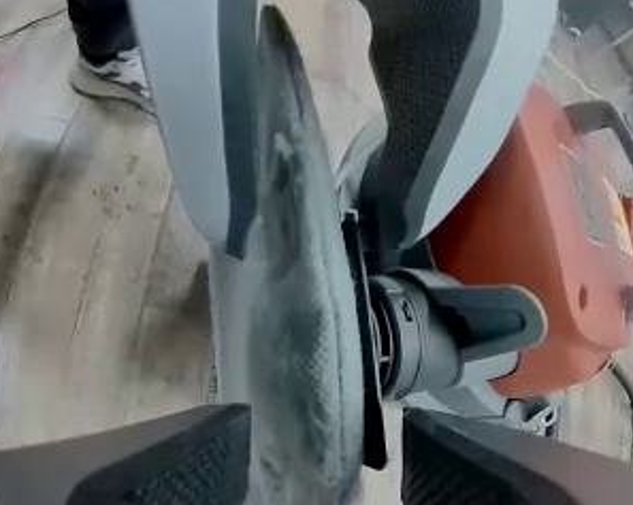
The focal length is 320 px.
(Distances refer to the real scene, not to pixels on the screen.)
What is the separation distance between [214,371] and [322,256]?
0.441 metres

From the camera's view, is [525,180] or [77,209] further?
[77,209]

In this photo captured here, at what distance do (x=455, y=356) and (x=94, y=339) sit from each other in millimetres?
485

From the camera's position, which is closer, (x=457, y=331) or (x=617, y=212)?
(x=457, y=331)

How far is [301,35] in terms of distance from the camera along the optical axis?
29.18 inches

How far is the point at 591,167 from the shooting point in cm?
18.9

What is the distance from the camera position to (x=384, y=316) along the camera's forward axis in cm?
13.7

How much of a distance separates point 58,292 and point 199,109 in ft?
1.575

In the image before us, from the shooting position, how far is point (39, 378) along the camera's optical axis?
36.6 cm

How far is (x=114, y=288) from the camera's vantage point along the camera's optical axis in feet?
1.458

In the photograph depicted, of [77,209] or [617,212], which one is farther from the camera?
[77,209]

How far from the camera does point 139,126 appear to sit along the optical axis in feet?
1.718

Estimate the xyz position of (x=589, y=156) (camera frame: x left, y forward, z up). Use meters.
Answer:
(-0.209, 0.195, 0.075)

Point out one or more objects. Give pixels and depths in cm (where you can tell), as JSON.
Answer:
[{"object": "black inlet", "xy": [452, 329], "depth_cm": 14.1}, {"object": "dust bag", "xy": [288, 339]}]

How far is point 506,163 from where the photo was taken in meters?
0.142

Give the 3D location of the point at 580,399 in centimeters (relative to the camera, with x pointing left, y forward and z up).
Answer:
(-87.2, 81.8, -49.0)

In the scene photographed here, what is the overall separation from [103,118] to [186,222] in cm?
25.6

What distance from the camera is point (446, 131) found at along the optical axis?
0.097 metres
